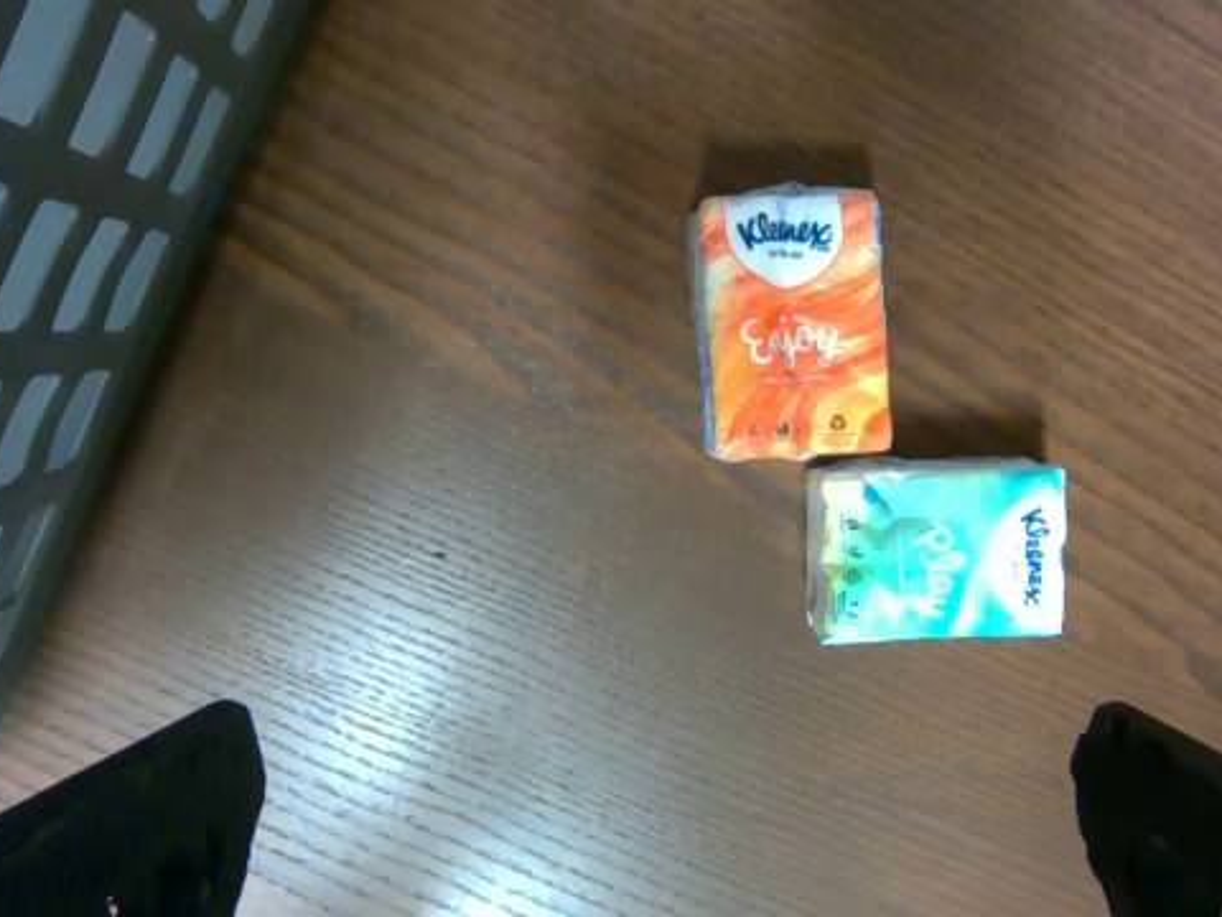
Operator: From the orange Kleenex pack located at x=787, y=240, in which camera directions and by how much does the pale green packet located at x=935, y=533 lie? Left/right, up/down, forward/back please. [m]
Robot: right by 0.043, down by 0.082, forward by 0.007
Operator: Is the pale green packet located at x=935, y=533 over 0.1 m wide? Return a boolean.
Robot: False
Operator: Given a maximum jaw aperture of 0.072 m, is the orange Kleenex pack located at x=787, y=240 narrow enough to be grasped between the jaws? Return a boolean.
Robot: True
